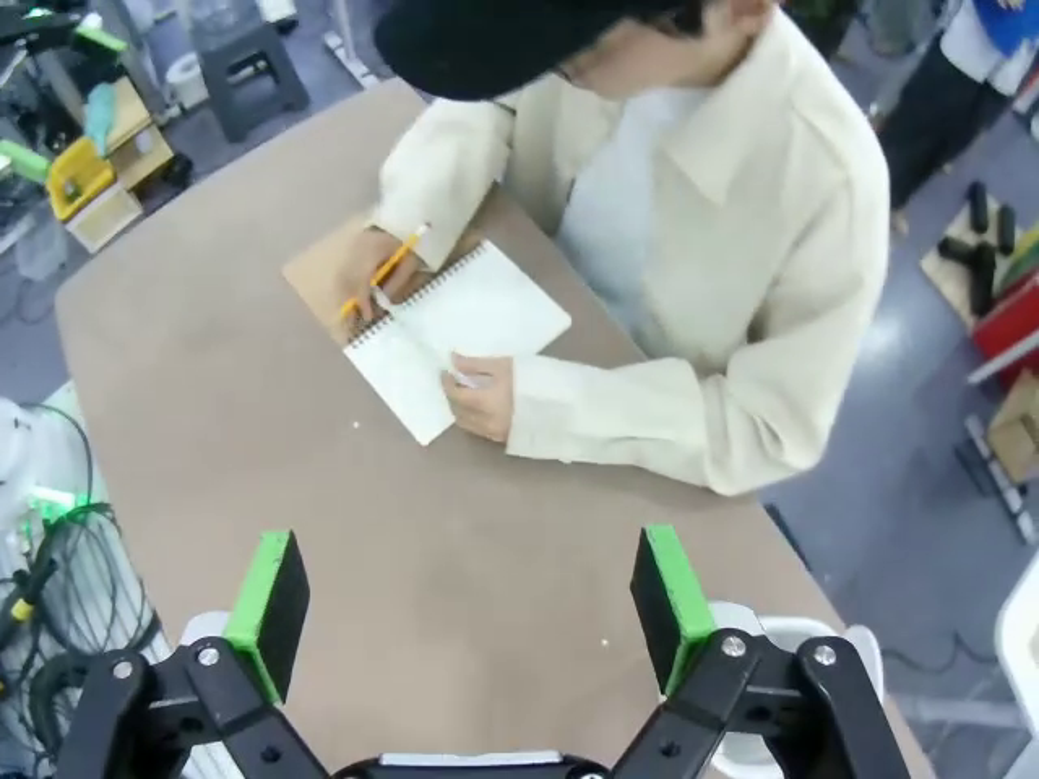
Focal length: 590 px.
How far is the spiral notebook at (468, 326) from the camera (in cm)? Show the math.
True span ~ 20.9 cm
Endpoints: (381, 399), (528, 278)
Span in pixels = sqrt((528 - 381)**2 + (399 - 278)**2) = 190 px
Distance = focal length * true span / span in pixels = 590 * 20.9 / 190 = 64.9 cm
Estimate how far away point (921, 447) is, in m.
1.530
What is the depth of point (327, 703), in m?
0.499
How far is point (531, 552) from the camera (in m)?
0.554
